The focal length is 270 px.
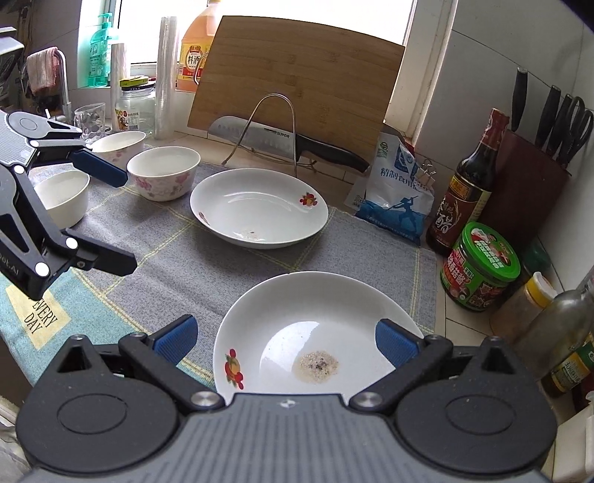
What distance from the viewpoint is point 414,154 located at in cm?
43.8

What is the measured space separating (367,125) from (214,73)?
30.3 centimetres

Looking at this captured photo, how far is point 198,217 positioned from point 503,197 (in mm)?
426

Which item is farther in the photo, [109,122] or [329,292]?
[109,122]

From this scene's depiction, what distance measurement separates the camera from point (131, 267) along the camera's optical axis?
14.9 cm

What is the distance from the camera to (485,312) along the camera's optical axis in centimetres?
31.4

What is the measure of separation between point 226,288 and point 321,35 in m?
0.44

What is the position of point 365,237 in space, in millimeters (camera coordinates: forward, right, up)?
(389, 112, 23)

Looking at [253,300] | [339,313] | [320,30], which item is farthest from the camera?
[320,30]

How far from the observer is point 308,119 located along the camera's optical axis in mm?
424

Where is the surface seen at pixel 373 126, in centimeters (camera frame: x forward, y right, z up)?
(40.1, 14.0, 20.6)

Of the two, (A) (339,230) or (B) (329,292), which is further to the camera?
(A) (339,230)

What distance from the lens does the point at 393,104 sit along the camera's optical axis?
1.588 ft

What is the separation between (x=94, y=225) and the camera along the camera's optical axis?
306 mm

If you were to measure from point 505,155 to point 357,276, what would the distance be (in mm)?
292

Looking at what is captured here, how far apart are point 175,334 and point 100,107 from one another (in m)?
0.63

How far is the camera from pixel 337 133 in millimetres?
420

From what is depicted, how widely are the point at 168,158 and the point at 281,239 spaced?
9.29 inches

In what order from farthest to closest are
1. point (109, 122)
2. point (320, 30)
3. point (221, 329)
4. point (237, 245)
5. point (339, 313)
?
point (109, 122) → point (320, 30) → point (237, 245) → point (339, 313) → point (221, 329)

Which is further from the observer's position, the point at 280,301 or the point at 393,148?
the point at 393,148

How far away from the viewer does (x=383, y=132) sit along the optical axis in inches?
16.11

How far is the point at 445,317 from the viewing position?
0.30 meters

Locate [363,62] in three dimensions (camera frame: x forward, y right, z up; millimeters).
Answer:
(366, 126, 314)
